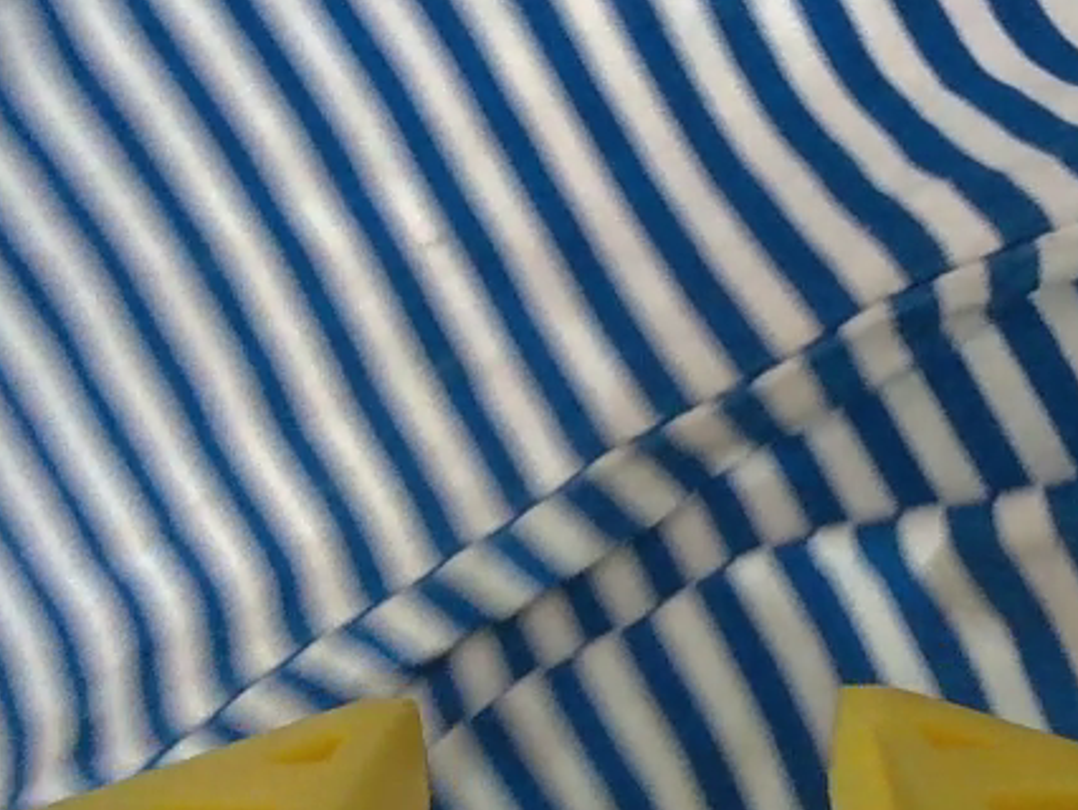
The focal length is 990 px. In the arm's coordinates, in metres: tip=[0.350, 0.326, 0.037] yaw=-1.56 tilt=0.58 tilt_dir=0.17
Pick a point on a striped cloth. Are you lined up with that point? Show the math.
Striped cloth: at (611, 256)
Where the gripper would land: (644, 703)
Error right in the image ≈ -0.002 m
Error up in the image ≈ 0.050 m
Image right, in the arm's axes = (cos(yaw), sin(yaw)) = (cos(-1.56), sin(-1.56)) = (0.011, -1.000)
Image up, in the arm's axes = (-sin(yaw), cos(yaw)) = (1.000, 0.011)
Move = error right × image right + error up × image up = -0.002 × (0.011, -1.000) + 0.050 × (1.000, 0.011) = (0.050, 0.003) m
Goal = tip + move = (0.350, 0.326) + (0.050, 0.003) = (0.400, 0.329) m
Length of the move = √(0.050² + 0.003²) = 0.050 m
Lined up (within 0.02 m)? 0.050 ≥ 0.02, so no
